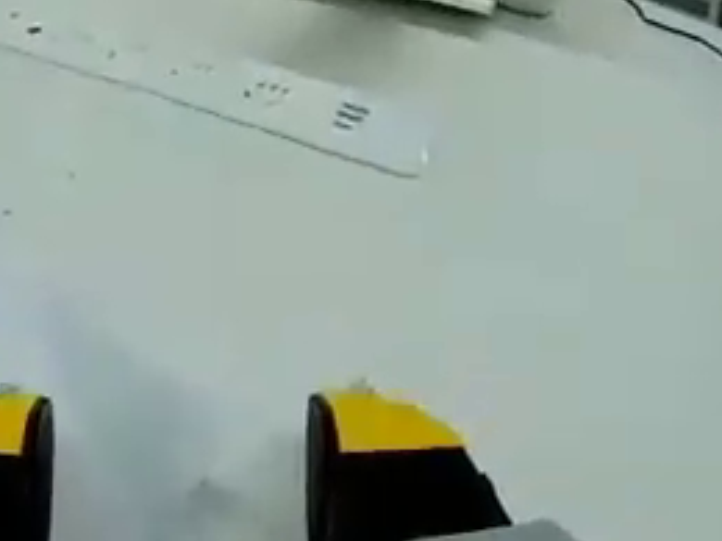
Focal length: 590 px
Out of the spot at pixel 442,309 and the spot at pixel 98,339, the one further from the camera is the spot at pixel 442,309.
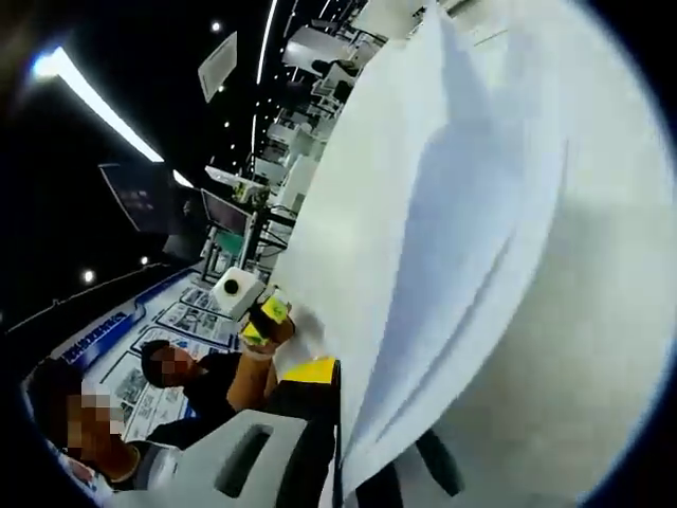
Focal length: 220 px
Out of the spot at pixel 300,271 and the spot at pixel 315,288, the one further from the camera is the spot at pixel 300,271.
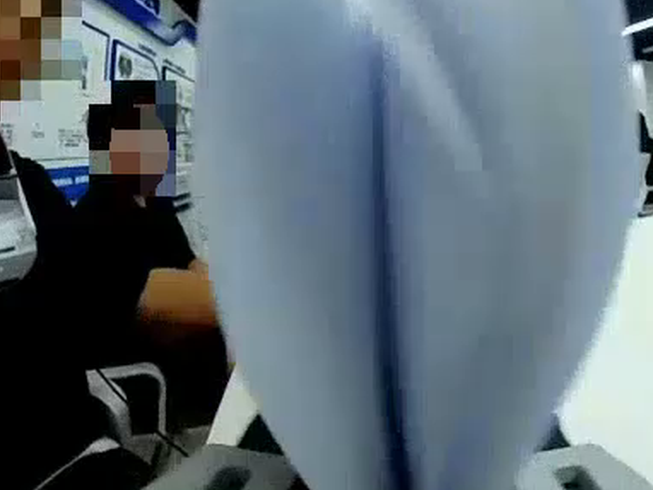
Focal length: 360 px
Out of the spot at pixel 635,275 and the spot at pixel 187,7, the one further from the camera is the spot at pixel 187,7.
